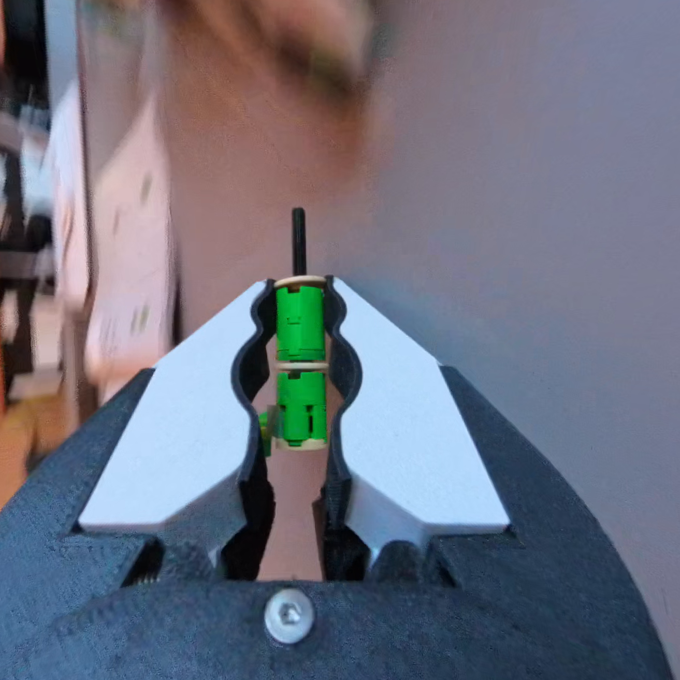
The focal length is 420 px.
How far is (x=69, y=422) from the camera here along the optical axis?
53.7 cm

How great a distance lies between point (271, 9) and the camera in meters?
0.107

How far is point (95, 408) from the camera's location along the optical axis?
0.435 metres

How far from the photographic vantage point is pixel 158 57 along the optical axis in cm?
25.0

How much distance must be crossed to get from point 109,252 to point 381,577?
1.218ft

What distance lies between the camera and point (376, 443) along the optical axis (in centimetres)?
7.9

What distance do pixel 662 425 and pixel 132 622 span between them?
9.9 centimetres

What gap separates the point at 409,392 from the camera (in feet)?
0.296

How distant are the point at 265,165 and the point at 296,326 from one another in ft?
0.297

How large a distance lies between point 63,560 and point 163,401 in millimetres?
33

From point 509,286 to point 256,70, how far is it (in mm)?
149

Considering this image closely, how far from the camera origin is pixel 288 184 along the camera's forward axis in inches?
6.61

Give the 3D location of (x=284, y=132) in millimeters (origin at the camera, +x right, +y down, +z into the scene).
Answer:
(-24, -86, 167)

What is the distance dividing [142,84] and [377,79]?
226 mm

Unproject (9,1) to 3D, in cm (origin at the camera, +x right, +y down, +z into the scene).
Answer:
(-110.3, -113.0, 125.3)

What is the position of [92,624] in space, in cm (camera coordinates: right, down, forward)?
(-3.0, 3.4, 4.8)

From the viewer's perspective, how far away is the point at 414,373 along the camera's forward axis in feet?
0.313

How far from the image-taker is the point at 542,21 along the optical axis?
9.8cm
